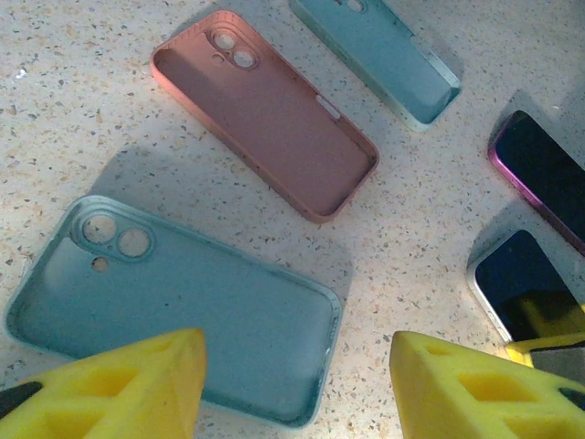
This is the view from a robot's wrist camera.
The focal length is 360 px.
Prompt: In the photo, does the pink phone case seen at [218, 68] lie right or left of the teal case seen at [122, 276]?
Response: right

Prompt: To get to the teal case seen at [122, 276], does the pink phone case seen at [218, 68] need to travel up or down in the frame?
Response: down

